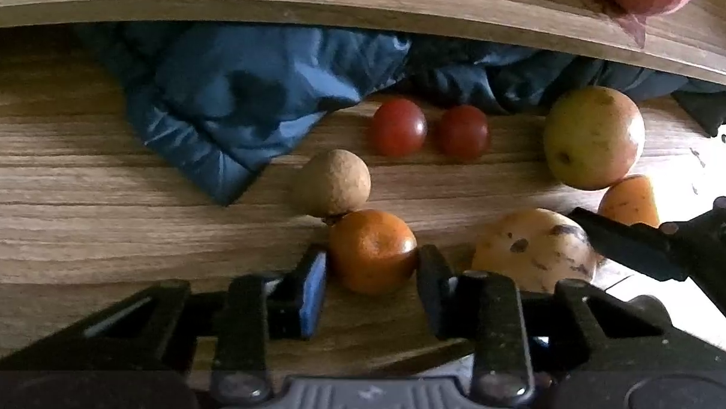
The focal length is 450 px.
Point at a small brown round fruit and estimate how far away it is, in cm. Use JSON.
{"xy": [332, 185], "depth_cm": 16.1}
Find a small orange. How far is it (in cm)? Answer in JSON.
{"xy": [372, 247], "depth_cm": 15.2}
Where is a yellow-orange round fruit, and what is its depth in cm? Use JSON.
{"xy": [593, 125], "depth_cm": 18.7}
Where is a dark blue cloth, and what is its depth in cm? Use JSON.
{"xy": [219, 98], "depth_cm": 15.2}
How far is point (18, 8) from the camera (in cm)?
10.5
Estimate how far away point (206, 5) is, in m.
0.13
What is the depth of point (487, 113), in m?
0.22
